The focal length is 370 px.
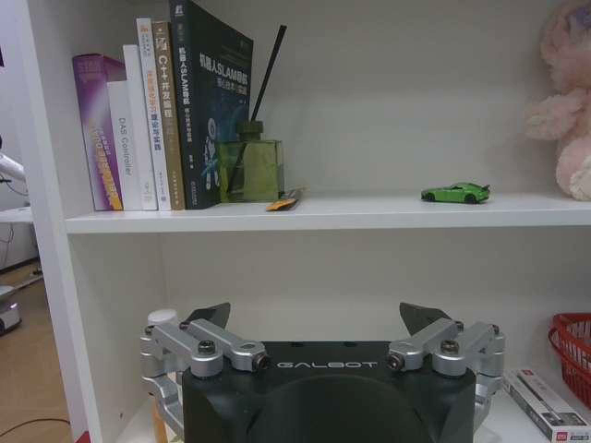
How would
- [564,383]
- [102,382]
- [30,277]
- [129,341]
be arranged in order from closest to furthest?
[102,382]
[129,341]
[564,383]
[30,277]

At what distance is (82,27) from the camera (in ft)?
1.59

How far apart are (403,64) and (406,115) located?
0.08 m

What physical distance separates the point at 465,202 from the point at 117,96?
46.4 cm

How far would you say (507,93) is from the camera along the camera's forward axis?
0.59 m

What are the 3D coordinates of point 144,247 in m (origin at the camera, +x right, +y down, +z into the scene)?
(-0.269, 0.037, 0.641)

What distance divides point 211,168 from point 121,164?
11.9cm

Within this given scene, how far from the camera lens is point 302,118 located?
2.059 ft

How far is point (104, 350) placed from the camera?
523mm

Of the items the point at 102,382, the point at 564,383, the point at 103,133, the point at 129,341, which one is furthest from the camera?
the point at 564,383

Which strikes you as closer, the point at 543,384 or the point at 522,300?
the point at 543,384

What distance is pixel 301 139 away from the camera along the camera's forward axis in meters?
0.64

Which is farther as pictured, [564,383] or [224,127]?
[564,383]

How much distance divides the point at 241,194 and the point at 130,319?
28.0 centimetres

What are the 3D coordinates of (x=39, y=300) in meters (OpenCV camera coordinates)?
(-2.154, 0.615, 3.016)

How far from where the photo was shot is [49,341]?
7.654 feet

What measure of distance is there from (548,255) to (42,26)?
0.82m

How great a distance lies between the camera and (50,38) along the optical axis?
0.43 meters

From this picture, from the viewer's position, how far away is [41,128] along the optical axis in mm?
426

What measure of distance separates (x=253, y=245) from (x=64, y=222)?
316mm

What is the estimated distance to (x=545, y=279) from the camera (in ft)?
2.12

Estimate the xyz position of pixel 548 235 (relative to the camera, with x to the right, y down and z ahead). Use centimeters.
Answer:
(44.1, 1.5, 63.1)

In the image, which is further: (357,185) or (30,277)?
(30,277)
